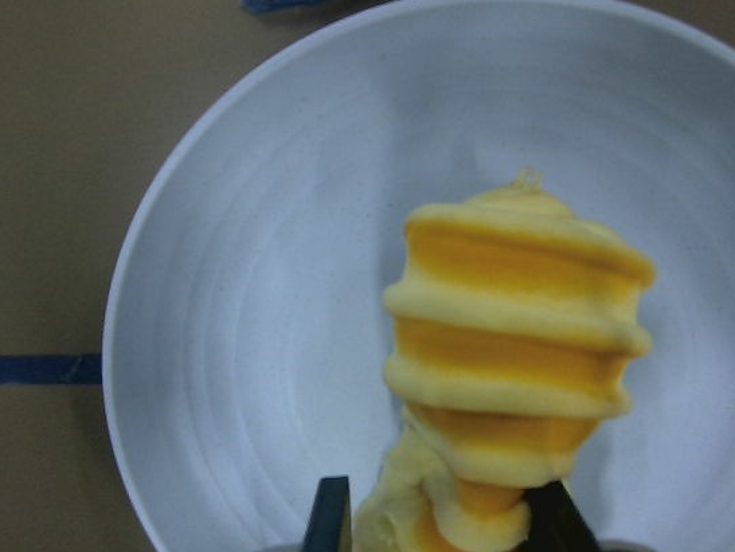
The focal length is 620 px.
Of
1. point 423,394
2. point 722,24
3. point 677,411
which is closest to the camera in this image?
point 423,394

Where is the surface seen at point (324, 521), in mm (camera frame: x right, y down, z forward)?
(-9, 52, 130)

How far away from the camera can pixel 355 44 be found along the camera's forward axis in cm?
14.2

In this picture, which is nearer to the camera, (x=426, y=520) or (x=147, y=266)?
(x=426, y=520)

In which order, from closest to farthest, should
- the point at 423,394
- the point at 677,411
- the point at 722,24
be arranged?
the point at 423,394 → the point at 722,24 → the point at 677,411

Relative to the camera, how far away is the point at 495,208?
12.8 cm

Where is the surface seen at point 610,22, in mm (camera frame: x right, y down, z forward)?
(53, -55, 133)

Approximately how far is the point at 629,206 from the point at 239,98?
0.10m

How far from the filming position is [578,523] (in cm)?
12.4

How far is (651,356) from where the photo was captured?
0.555ft

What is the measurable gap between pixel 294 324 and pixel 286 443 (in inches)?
1.49

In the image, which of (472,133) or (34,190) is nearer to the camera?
(472,133)

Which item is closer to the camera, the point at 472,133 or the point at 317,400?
the point at 472,133

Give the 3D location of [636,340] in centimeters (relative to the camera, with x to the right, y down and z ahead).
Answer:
(5.6, 1.4, 12.8)

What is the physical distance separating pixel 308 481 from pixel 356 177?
9.4cm

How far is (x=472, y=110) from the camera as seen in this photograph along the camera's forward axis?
16.0 cm

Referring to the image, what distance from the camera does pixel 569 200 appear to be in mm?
164

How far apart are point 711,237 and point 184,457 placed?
0.16 metres

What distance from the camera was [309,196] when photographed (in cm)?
17.0

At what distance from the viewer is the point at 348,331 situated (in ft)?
0.59

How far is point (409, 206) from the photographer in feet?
0.56

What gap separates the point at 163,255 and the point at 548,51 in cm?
10.7

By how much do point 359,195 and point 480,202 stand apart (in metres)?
0.05
